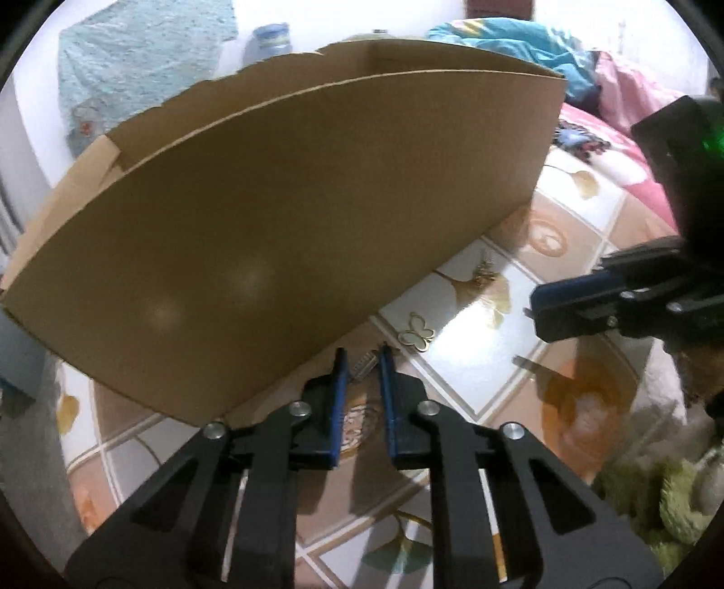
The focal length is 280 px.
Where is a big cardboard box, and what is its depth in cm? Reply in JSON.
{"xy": [281, 217], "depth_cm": 6.7}
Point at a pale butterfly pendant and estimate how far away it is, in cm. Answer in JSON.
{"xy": [416, 333], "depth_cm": 13.9}
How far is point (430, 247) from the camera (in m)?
0.136
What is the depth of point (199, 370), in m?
0.084
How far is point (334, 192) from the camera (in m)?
0.072
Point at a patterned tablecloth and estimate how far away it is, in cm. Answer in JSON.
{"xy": [475, 362], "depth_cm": 12.7}
